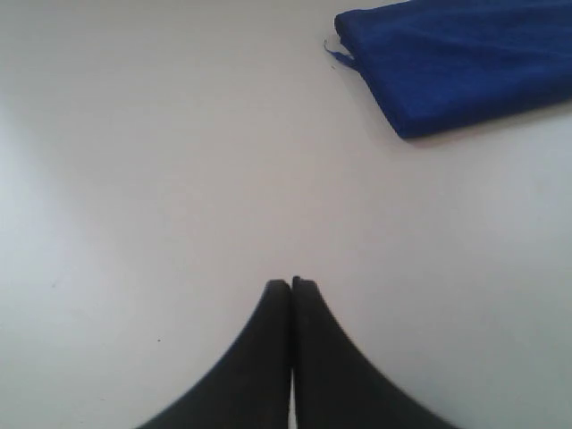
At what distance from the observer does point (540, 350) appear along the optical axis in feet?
0.699

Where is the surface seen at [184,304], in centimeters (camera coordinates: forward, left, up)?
(25.3, 5.7, -6.3)

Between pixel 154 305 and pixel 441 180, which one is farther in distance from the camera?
pixel 441 180

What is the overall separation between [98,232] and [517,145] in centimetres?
29.5

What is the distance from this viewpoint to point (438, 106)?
32.2cm

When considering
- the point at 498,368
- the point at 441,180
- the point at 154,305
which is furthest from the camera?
the point at 441,180

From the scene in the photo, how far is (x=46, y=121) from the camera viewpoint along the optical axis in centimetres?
39.8

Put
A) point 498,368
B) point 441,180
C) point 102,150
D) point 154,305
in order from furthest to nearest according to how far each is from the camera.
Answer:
point 102,150, point 441,180, point 154,305, point 498,368

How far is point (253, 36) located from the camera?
460 mm

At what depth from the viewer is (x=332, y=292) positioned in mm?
247

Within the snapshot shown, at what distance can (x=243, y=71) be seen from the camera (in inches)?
16.39

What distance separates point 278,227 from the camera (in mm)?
284

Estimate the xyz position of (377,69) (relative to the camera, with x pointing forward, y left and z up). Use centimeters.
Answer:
(36.7, -7.8, 10.5)

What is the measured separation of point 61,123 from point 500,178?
359mm

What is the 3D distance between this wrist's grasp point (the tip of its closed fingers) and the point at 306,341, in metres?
0.035

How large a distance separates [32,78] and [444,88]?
399 millimetres

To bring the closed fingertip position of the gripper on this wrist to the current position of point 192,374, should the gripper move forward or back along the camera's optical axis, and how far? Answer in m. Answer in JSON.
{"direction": "forward", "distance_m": 0.105}

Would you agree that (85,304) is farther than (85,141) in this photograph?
No

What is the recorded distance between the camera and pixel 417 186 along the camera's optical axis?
0.295 m

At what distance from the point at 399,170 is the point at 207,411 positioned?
0.870 ft

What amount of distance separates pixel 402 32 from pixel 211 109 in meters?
0.185

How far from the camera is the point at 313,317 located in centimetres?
9.3

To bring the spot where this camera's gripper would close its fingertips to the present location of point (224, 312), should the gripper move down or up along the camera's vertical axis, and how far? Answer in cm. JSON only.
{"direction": "down", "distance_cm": 3.4}

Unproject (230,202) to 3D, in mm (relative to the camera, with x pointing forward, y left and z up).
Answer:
(304, 38, -5)

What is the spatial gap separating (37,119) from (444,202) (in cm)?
35.5

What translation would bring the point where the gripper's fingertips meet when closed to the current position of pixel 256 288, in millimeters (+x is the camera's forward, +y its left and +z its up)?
(135, 18, -22)

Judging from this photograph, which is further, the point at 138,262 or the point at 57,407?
the point at 138,262
